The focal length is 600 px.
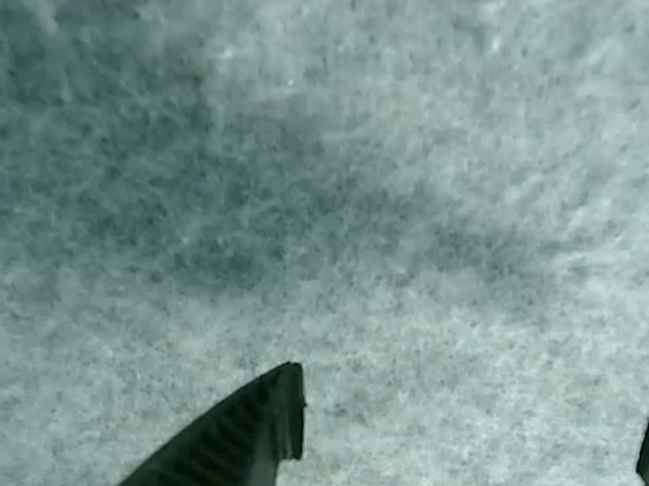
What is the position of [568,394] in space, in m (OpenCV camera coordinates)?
(0.060, 0.037, 0.144)

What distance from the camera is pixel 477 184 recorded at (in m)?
0.13

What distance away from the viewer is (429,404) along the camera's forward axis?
146 mm

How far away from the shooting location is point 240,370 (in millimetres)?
146

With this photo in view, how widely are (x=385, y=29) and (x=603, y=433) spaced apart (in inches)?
4.31

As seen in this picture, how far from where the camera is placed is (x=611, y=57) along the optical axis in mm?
128

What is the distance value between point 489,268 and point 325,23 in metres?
0.07

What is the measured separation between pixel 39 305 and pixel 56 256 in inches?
0.52

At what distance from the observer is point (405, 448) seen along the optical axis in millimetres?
148

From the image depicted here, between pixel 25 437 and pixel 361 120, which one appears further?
pixel 25 437

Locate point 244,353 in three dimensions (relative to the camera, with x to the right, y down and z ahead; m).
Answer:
(-0.019, 0.027, 0.146)

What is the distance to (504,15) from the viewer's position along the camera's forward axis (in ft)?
0.42

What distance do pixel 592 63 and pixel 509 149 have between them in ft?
0.08

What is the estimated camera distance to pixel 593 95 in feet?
0.42

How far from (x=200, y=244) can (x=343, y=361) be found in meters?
0.04

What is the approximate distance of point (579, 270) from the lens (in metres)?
0.14

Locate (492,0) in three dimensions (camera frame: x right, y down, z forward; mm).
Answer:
(35, -51, 127)

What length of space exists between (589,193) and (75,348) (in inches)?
4.95

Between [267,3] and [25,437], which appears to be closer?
[267,3]

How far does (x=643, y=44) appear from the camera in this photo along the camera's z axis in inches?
5.01
